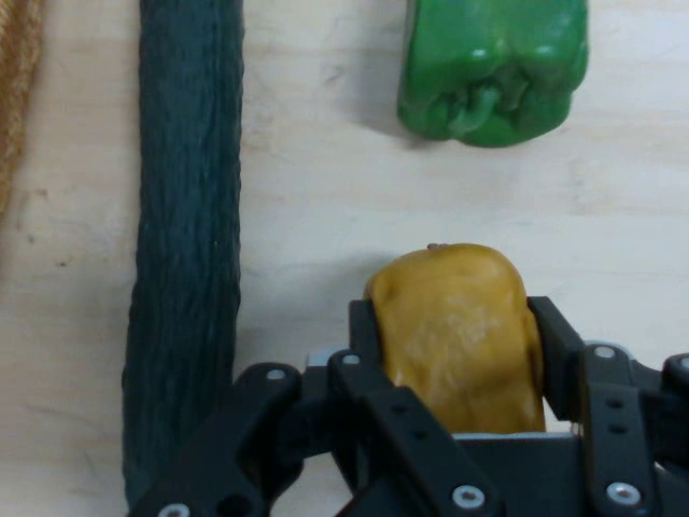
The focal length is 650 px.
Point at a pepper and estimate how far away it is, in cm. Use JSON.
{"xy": [494, 68], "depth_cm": 21.6}
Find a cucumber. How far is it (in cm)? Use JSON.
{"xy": [185, 248], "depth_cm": 22.2}
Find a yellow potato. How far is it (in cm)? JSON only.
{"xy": [462, 329], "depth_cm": 16.9}
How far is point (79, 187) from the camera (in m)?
0.256
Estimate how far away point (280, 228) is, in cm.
25.6
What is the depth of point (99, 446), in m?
0.231
